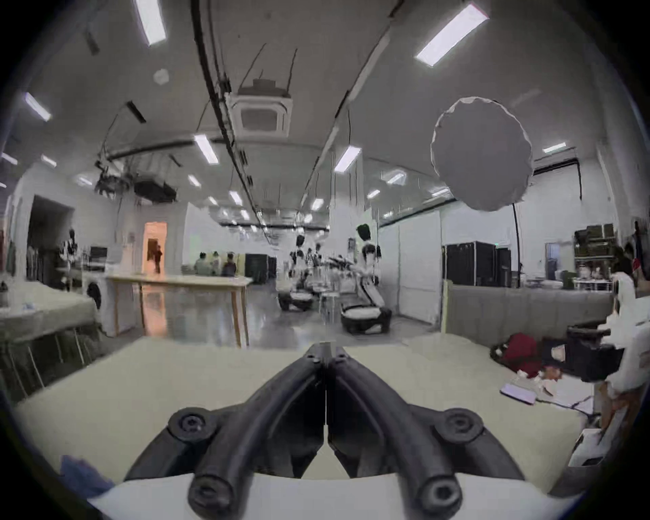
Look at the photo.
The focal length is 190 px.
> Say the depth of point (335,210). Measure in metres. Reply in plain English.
Along the camera's viewing axis, point (335,210) is 6.23 meters out.
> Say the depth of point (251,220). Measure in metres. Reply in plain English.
Along the camera's viewing axis, point (251,220) is 7.95 meters out.
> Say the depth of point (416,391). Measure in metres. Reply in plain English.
Along the camera's viewing axis, point (416,391) is 0.56 meters out.
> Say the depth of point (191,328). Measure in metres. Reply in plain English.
Along the camera's viewing axis, point (191,328) is 2.26 meters out.
